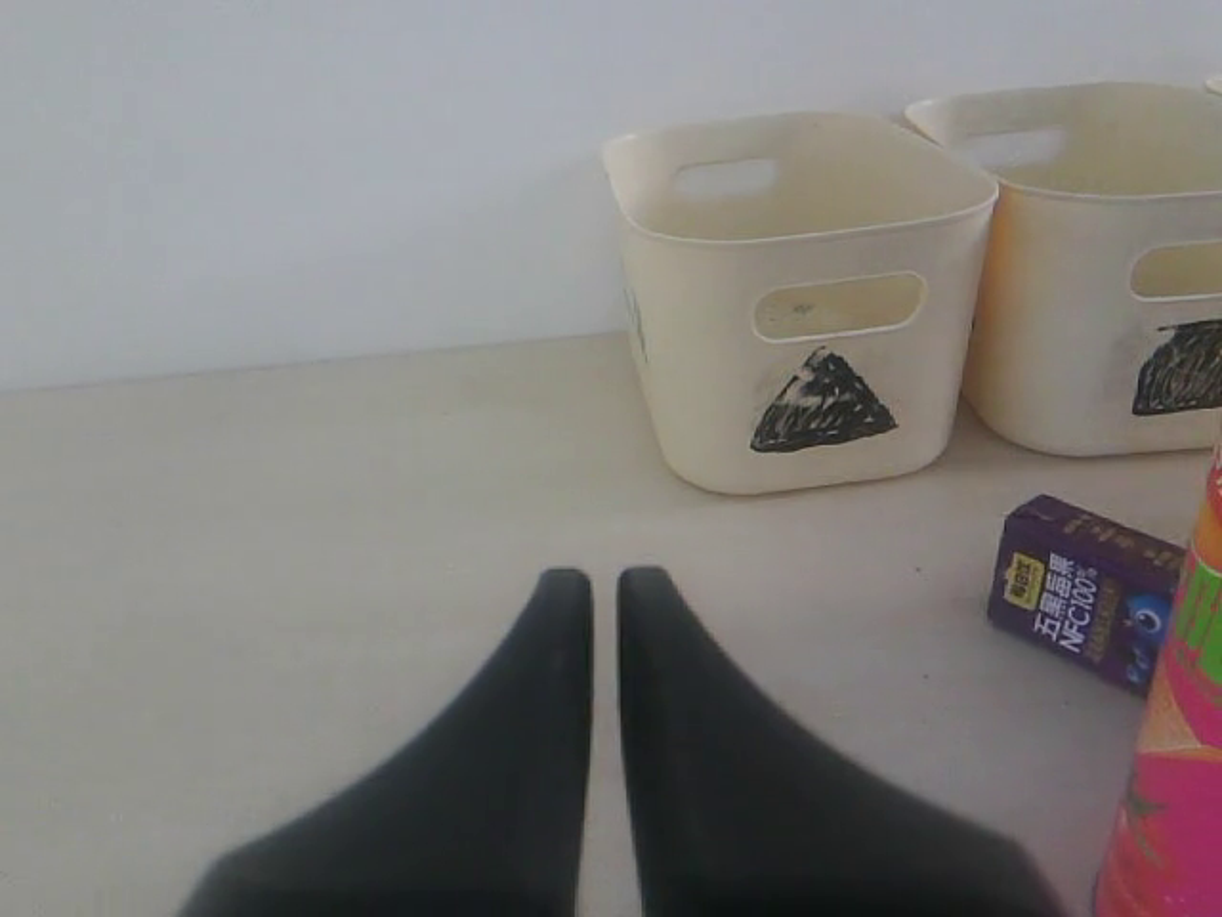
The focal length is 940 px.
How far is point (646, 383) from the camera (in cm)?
53.4
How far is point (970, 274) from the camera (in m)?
0.44
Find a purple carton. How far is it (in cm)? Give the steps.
Pixel: (1085, 595)
Edges: (1057, 653), (1109, 520)
Size in pixels = √((1109 - 1057)² + (653 - 520)²) = 143 px
Physical size ≈ 5.6 cm
Depth = focal length · physical size / size in pixels = 940 · 5.6 / 143 = 36.8 cm
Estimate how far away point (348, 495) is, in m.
0.52
